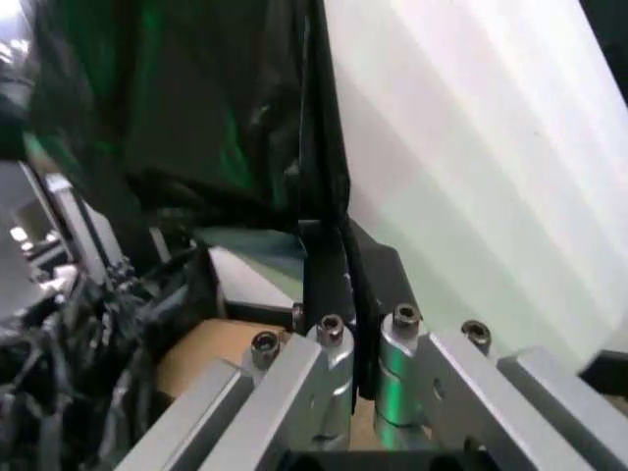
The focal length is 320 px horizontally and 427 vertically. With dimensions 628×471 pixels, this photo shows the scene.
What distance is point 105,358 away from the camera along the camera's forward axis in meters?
0.666

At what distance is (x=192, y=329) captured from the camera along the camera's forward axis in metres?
0.801

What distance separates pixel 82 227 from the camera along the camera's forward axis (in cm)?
99.8

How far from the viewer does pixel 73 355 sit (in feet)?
2.118

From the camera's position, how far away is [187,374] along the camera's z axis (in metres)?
0.664
